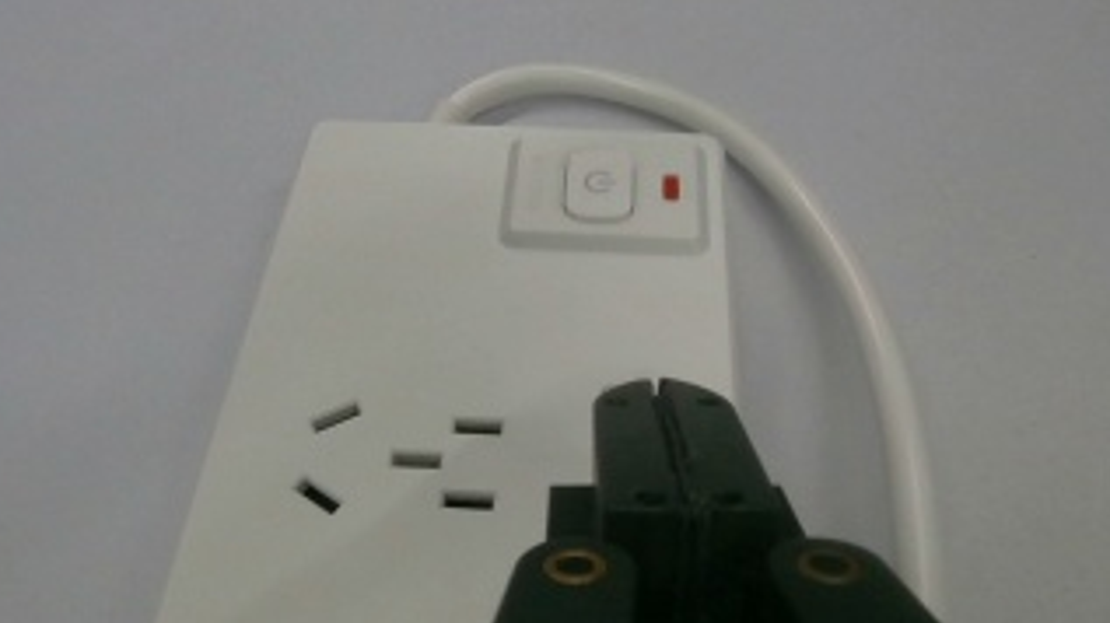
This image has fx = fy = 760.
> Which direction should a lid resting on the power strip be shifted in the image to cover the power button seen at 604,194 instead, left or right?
Right.
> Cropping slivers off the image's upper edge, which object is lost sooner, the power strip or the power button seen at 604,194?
The power button.
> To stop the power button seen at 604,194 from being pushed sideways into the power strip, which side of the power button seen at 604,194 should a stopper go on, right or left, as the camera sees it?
Left.
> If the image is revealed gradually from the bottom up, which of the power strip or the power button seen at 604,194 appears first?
The power strip.
